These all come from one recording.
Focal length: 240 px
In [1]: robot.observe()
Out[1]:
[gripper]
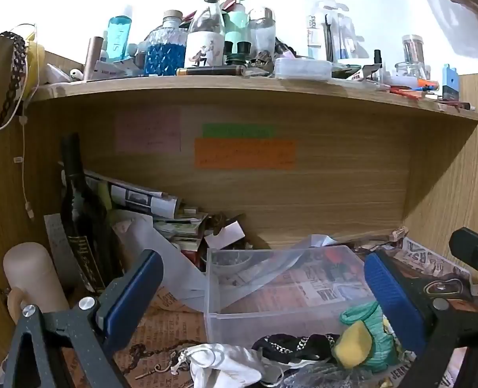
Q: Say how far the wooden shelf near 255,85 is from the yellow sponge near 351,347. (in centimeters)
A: 30.0
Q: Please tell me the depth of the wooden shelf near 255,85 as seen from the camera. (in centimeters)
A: 25.1
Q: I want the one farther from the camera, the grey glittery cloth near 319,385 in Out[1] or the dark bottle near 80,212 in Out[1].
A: dark bottle
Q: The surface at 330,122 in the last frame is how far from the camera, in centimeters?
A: 47.8
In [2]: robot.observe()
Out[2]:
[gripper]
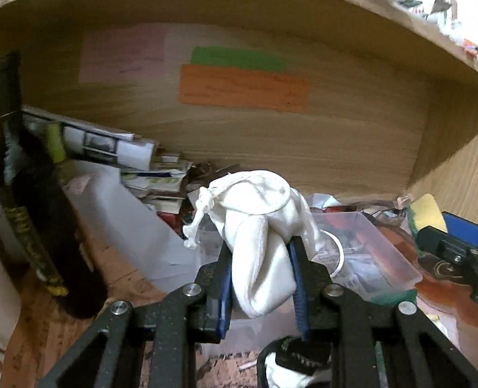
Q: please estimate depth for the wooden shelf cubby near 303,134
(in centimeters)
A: 40.7
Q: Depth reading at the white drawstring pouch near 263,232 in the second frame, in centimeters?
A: 10.5
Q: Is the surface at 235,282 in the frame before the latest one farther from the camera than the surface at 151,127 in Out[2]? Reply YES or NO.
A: YES
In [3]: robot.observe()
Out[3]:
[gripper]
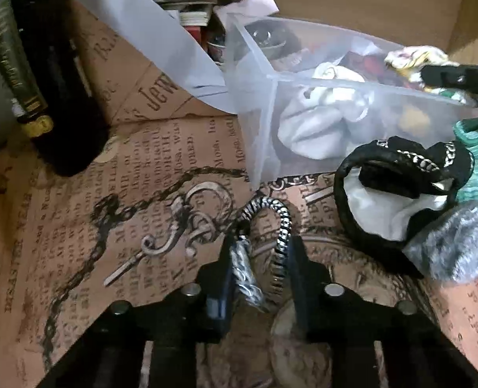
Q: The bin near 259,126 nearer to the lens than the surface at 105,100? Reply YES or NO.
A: YES
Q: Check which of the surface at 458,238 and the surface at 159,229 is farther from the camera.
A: surface at 159,229
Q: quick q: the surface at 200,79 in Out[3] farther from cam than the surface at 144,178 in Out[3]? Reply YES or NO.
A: YES
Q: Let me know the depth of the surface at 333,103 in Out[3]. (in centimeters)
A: 11.2
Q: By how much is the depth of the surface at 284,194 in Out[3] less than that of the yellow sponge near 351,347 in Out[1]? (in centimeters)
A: 2.9
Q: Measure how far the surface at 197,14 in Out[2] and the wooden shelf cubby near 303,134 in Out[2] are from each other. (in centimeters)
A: 26.7
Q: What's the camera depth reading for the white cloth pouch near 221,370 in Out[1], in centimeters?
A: 18.7
